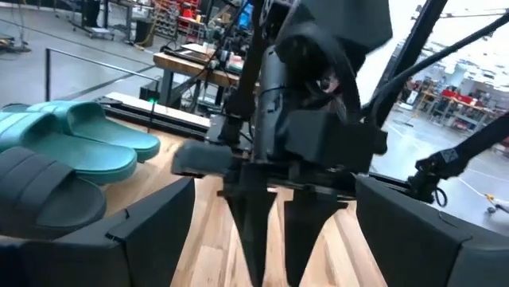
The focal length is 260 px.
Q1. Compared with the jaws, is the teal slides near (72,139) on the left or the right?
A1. Left for the teal slides near (72,139).

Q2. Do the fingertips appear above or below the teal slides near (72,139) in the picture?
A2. The fingertips appear below the teal slides near (72,139) in the picture.

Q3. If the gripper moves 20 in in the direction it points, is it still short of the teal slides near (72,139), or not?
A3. No

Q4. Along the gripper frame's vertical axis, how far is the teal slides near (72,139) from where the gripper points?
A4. You'd move 3.0 in down.

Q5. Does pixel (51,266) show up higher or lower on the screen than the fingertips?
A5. In the camera image, pixel (51,266) appears lower than the fingertips.

